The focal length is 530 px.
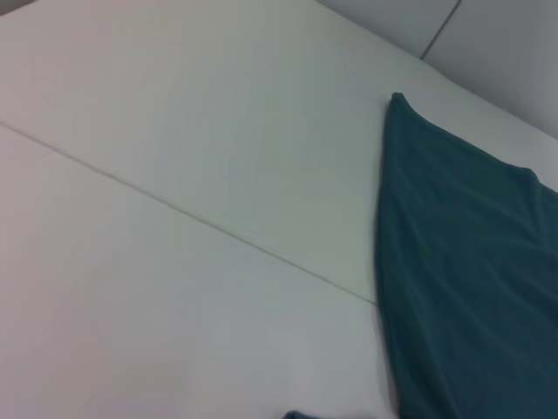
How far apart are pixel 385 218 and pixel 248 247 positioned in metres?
0.134

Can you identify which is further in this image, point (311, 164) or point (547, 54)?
point (547, 54)

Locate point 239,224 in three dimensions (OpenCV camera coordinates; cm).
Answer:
(-2.1, 0.7, 32.6)

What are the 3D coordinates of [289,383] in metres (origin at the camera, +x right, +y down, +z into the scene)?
(0.008, 0.081, 0.254)

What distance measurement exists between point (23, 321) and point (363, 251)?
0.219 m

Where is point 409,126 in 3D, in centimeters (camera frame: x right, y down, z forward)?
(14.5, -9.3, 56.8)

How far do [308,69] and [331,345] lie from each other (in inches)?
14.44

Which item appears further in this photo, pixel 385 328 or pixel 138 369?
pixel 385 328

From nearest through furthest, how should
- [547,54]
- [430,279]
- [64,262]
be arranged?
1. [64,262]
2. [430,279]
3. [547,54]

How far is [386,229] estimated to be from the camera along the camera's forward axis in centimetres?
39.2

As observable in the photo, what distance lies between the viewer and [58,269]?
245 millimetres

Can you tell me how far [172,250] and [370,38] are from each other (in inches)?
23.09

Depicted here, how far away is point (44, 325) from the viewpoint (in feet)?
0.727

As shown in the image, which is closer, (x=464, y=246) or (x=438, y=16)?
(x=464, y=246)

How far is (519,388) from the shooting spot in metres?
0.326

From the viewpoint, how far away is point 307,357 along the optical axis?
0.271 metres

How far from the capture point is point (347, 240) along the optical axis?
0.365m

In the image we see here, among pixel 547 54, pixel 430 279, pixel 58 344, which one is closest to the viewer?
pixel 58 344

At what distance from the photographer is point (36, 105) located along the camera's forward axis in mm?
324

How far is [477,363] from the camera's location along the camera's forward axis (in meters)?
0.325

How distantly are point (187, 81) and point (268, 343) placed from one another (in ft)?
0.815

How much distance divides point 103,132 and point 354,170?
209 millimetres

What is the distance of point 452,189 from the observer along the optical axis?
0.499 metres
